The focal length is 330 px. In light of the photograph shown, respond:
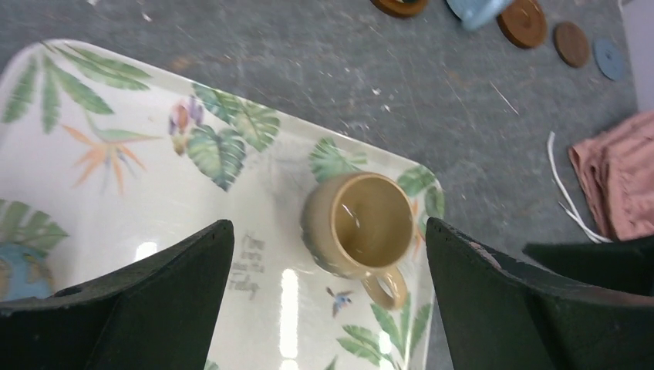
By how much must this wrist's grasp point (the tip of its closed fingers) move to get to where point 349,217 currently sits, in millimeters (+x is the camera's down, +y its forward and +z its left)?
(16, 219, -21)

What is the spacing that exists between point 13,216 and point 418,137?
42.0 cm

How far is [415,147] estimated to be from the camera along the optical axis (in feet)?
1.43

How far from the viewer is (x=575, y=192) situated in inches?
21.31

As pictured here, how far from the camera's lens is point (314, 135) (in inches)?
14.68

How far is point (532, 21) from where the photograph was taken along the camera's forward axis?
22.33 inches

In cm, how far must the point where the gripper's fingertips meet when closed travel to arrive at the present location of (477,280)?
6.9

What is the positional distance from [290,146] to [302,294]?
0.512ft

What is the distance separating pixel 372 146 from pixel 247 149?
14.1 cm

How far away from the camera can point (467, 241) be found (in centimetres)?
11.2

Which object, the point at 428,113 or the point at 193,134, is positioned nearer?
the point at 193,134

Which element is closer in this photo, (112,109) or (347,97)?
(112,109)

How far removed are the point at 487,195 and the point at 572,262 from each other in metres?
0.19

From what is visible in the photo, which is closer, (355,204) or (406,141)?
(355,204)

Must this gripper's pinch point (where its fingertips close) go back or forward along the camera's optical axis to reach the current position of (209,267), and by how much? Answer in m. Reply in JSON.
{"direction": "back", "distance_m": 0.029}

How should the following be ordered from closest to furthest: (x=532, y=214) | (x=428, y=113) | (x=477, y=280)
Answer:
(x=477, y=280) < (x=428, y=113) < (x=532, y=214)

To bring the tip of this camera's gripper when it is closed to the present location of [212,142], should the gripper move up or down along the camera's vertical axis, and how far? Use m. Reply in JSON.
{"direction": "up", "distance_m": 0.063}

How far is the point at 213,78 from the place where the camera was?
35.3 cm

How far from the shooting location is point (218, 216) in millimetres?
323

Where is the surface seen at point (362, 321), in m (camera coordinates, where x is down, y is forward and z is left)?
(0.147, 0.360, -0.032)

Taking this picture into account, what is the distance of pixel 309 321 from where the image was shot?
0.34 metres

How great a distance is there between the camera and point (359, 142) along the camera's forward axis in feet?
1.25

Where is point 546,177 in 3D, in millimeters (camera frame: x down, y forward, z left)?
(-14, 521, -338)

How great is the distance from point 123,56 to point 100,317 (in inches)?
12.47

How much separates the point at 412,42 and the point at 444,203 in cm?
23.0

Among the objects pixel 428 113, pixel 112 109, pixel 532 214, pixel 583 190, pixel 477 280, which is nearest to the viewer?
pixel 477 280

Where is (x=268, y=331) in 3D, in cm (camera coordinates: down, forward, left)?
(14.1, 32.1, 6.1)
